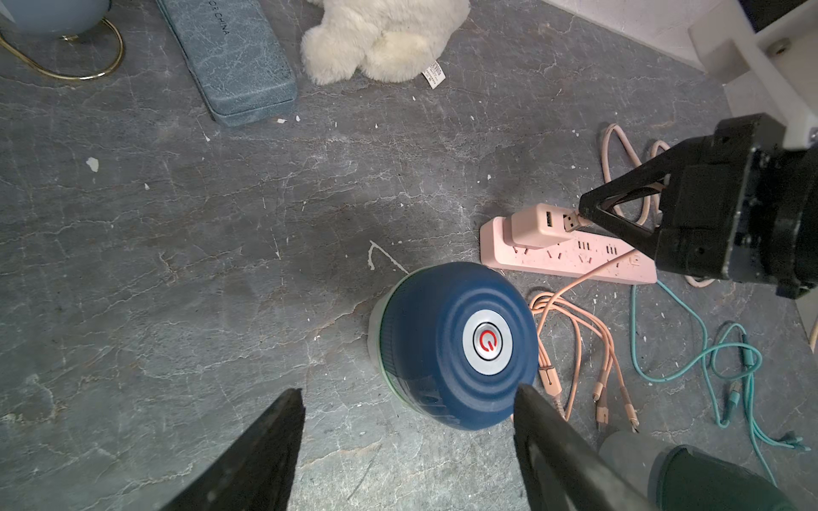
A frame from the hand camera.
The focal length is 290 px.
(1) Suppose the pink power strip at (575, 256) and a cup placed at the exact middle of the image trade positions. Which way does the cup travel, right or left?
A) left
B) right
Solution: B)
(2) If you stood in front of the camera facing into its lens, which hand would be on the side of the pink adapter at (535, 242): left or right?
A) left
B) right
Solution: A)
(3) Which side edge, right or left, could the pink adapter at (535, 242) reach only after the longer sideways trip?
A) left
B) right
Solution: A)
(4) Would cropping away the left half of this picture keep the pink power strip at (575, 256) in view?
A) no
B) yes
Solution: B)
